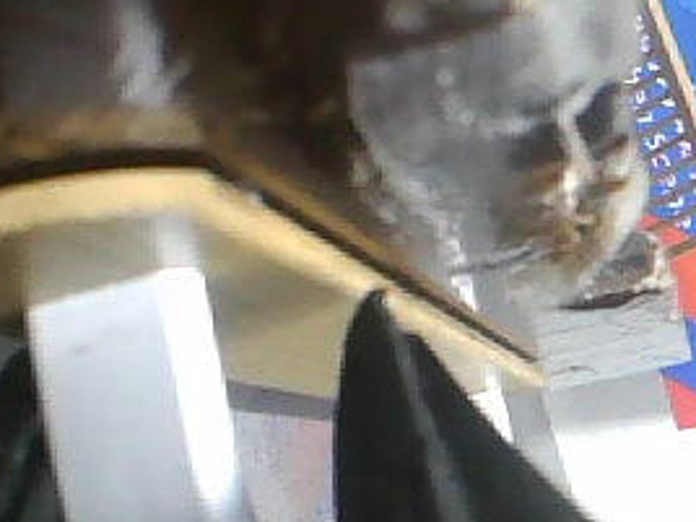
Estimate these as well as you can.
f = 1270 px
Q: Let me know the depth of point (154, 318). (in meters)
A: 0.101 m
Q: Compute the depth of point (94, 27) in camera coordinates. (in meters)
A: 0.075 m
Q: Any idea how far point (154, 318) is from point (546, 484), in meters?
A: 0.032 m
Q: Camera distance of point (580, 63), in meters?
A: 0.104 m
